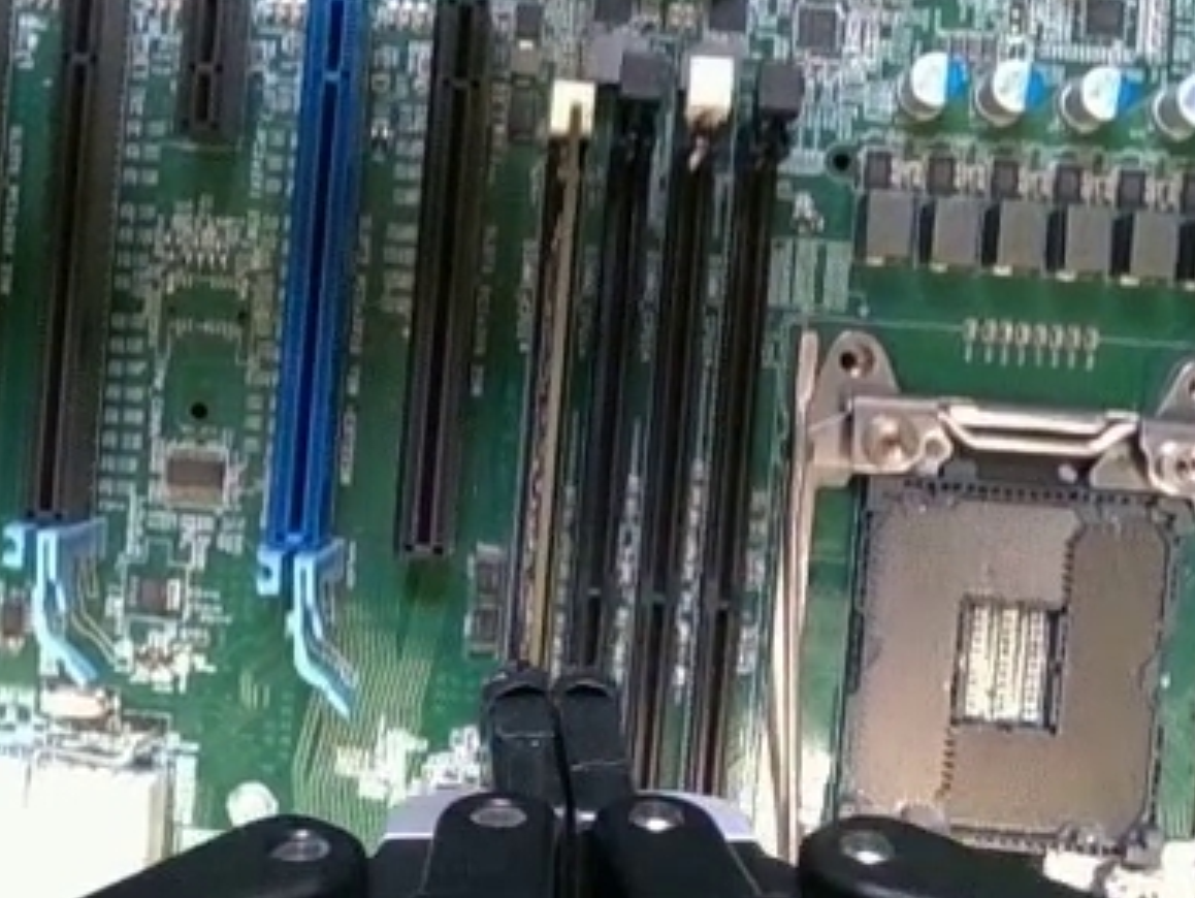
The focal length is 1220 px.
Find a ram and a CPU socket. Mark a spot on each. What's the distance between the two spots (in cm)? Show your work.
Ram: at (555, 397), depth ≈ 19.8 cm
CPU socket: at (1013, 623), depth ≈ 19.5 cm
Difference in the image plane ≈ 8.2 cm
Depth difference = 19.8 - 19.5 = 0.3 cm
Straight-line distance = √(difference in the image plane² + depth difference²) = √(8.2² + 0.3²) = 8.2 cm
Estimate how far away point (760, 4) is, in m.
0.199
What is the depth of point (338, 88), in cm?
19.2
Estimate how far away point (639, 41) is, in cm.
19.6
